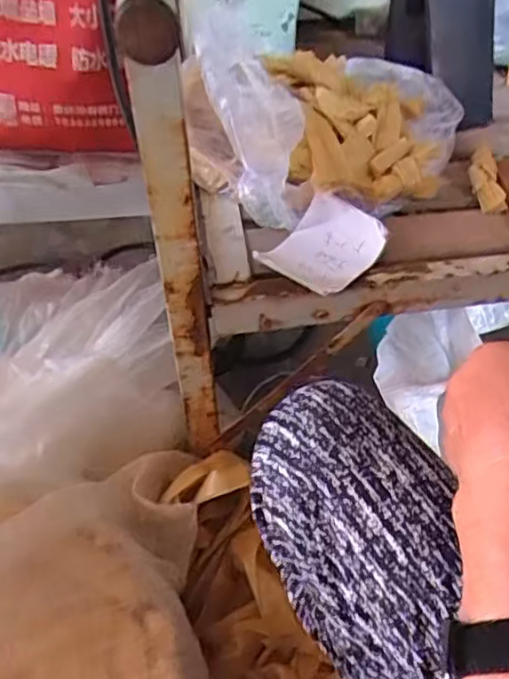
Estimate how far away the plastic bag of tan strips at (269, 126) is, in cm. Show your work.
Edges: (183, 103), (453, 147)
Actual size: about 25.3 cm
Size in the image = sqrt((453 - 183)^2 + (147 - 103)^2) = 274 px
Focal length: about 670 px
Depth = focal length * actual size / size in the image = 670 * 25.3 / 274 = 61.9 cm
